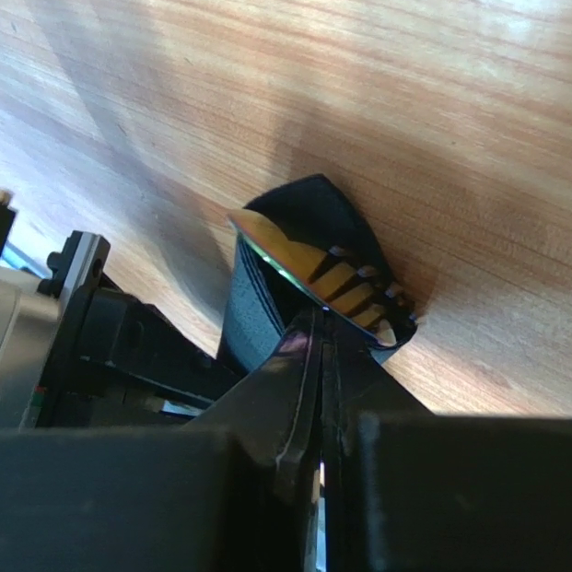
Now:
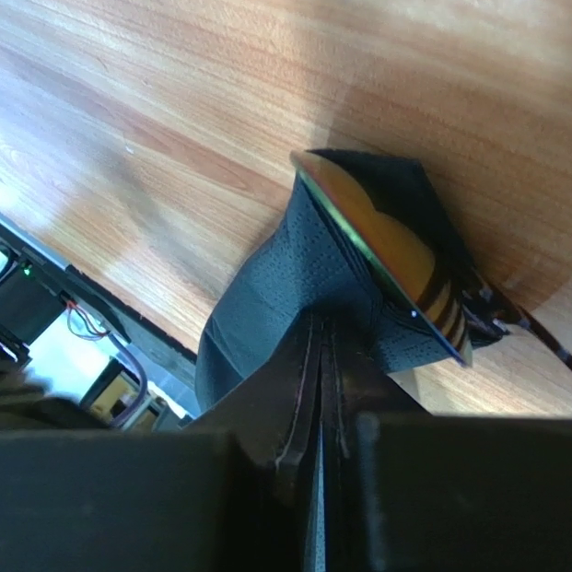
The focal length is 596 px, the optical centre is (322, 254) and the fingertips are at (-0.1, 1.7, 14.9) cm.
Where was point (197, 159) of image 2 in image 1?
[191, 204]
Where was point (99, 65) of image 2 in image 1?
[120, 131]
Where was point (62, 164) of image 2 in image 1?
[92, 215]
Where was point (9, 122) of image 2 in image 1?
[51, 179]
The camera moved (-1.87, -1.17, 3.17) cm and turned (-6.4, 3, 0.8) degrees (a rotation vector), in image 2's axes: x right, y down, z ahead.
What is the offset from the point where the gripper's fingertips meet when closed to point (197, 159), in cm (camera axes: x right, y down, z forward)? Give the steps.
In image 1: (191, 204)
Lens distortion: small
With the camera's turn undone = (191, 204) rotated by (6.4, -3, -0.8) degrees = (154, 137)
Shift in x = 154 - 197 = -43 px
Pixels from centre = 154 - 322 = -168 px
Depth = (focal length × move right - pixels from centre × move ahead) / shift = (596 × (-1.87) - (-168) × 3.17) / (-43) = (-1114.52 - (-532.56)) / (-43) = -581.96 / (-43) = 13.5 cm
Right of the camera = (x - centre x) × depth / focal length = (197 - 322) × 13.5 / 596 = -2.8 cm
Down from the camera = (y - centre y) × depth / focal length = (159 - 254) × 13.5 / 596 = -2.2 cm
From the fingertips = (right, down, depth) - fingertips = (-2.8, -2.2, 13.5) - (-0.1, 1.7, 14.9) = (-2.7, -3.9, -1.4) cm
Is that point where the fingertips would close? no
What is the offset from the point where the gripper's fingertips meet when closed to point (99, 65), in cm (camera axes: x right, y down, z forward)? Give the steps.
In image 1: (120, 131)
Lens distortion: small
With the camera's turn undone = (120, 131) rotated by (6.4, -3, -0.8) degrees = (75, 60)
Shift in x = 75 - 99 = -24 px
Pixels from centre = 75 - 322 = -247 px
Depth = (focal length × move right - pixels from centre × move ahead) / shift = (596 × (-1.87) - (-247) × 3.17) / (-24) = (-1114.52 - (-782.99)) / (-24) = -331.53 / (-24) = 13.8 cm
Right of the camera = (x - centre x) × depth / focal length = (99 - 322) × 13.8 / 596 = -5.2 cm
Down from the camera = (y - centre y) × depth / focal length = (65 - 254) × 13.8 / 596 = -4.4 cm
From the fingertips = (right, down, depth) - fingertips = (-5.2, -4.4, 13.8) - (-0.1, 1.7, 14.9) = (-5.1, -6.1, -1.1) cm
Is that point where the fingertips would close? no
